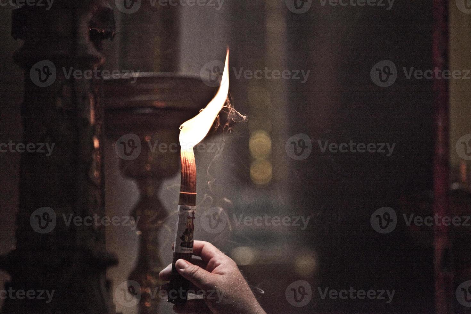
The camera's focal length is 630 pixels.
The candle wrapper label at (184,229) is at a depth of 92 centimeters.
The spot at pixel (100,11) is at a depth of 125 centimeters.
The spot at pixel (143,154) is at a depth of 133 centimeters.
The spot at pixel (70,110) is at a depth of 122 centimeters.
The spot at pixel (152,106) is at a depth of 129 centimeters.
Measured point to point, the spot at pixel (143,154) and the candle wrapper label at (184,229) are 44 centimeters apart.
